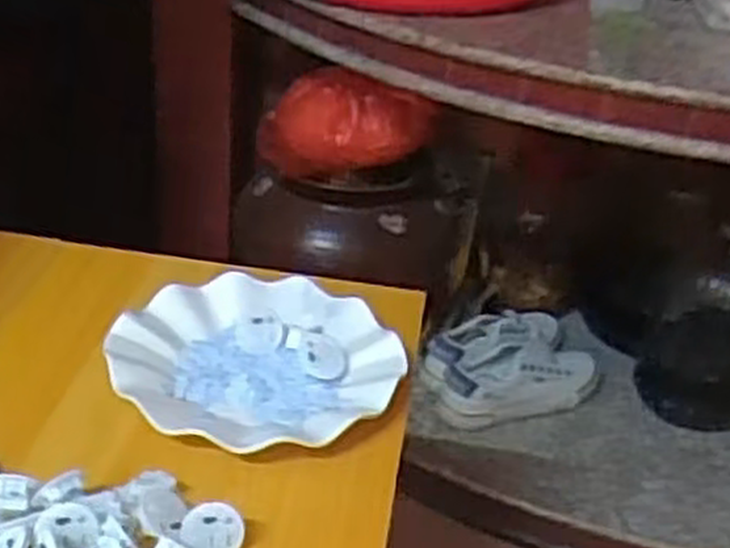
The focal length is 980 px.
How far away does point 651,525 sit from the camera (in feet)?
3.946

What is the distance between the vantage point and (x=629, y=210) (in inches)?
57.61

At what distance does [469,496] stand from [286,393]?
648mm

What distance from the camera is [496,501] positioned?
121.5cm

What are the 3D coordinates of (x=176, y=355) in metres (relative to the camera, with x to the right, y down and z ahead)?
(-0.128, 0.055, 0.645)

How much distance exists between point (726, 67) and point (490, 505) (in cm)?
55.5

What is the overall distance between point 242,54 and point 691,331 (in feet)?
2.340

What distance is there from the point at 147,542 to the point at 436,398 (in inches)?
35.31

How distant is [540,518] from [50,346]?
2.262 feet

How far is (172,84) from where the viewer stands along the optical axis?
1.339 meters

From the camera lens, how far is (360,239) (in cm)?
128.2

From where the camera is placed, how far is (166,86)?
4.386ft

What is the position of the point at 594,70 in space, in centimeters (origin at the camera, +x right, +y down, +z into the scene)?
(20.3, -18.2, 94.3)

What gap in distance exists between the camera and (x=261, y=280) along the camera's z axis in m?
0.714

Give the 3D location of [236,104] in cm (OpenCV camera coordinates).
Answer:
(-18.1, -23.0, 135.7)

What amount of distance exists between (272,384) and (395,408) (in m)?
0.080

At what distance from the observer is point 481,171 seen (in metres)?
1.527

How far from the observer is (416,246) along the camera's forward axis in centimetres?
132.6

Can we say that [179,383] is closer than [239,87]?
Yes
